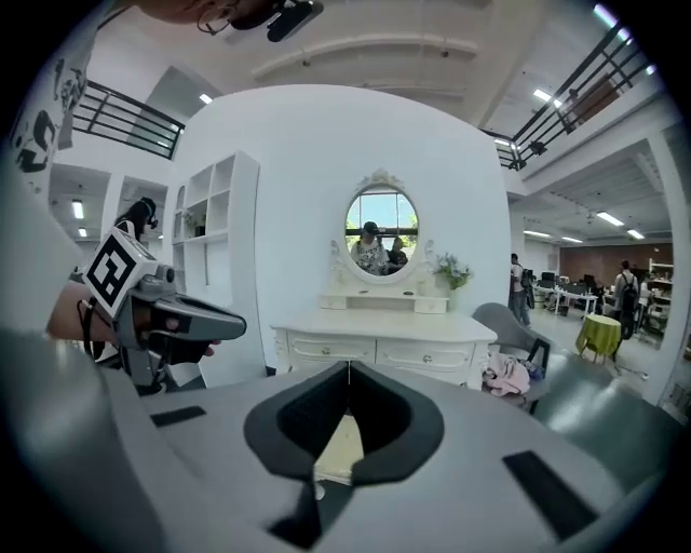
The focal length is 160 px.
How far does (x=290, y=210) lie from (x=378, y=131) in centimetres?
85.4

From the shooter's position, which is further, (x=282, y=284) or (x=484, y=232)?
(x=282, y=284)

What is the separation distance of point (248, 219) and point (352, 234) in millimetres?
852

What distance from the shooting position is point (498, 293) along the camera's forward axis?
2.766 ft

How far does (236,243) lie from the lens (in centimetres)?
105.0

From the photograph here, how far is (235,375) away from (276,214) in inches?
50.67

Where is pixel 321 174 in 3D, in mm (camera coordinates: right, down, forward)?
(-193, -744, 1024)

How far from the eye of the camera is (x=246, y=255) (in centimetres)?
114.8

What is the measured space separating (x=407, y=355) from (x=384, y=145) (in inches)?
49.33

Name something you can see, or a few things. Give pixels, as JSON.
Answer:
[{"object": "chair", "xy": [501, 320]}]

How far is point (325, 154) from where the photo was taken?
1.005 m

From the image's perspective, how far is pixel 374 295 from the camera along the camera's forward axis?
0.932 metres

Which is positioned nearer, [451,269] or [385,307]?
[451,269]

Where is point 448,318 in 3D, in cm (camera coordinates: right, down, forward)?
(51.5, 19.6, 75.6)

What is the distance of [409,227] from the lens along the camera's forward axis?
0.924 meters

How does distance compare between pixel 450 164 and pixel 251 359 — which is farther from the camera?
pixel 251 359

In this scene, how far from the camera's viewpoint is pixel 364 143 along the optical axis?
93.5 cm

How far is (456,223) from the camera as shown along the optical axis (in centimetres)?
86.0
